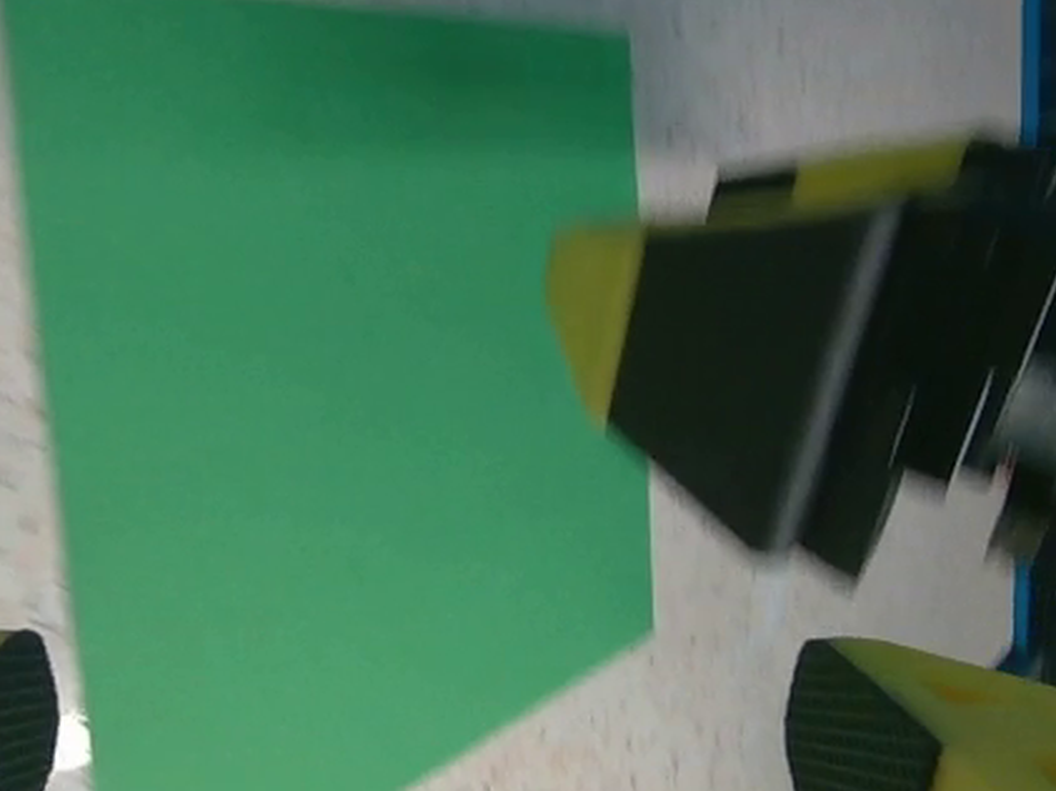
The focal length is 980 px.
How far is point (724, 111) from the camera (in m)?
0.344
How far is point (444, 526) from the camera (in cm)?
25.6
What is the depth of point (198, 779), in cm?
20.7
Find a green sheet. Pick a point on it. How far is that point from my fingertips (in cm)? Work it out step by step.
Where the fingertips would meet: at (418, 682), depth ≈ 9.3 cm
Green sheet: at (359, 531), depth ≈ 23.6 cm
Ahead = object depth - fingertip depth = 23.6 - 9.3 = 14.3 cm
Right of the fingertips ≈ -1.2 cm
Down from the fingertips ≈ 1.6 cm
Straight-line distance = √(ahead² + right² + down²) = √(14.3² + (-1.2)² + 1.6²) = 14.4 cm
